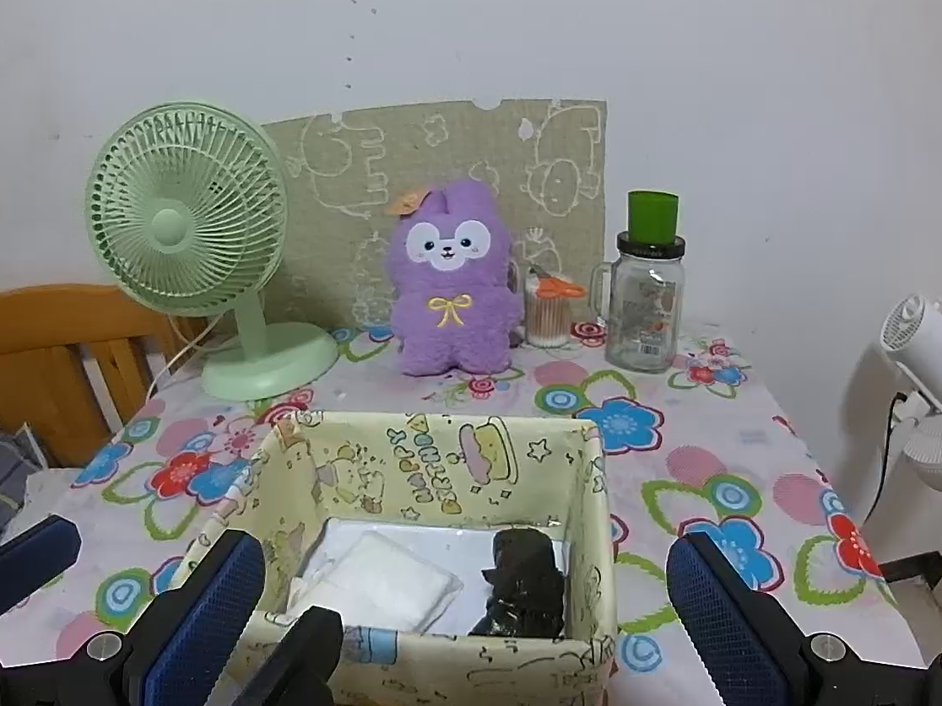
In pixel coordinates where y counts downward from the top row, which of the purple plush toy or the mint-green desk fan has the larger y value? The purple plush toy.
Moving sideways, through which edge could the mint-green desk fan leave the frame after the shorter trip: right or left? Left.
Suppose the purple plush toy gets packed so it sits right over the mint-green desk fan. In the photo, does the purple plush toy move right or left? Left.
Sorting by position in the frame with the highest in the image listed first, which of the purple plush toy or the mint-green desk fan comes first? The mint-green desk fan.
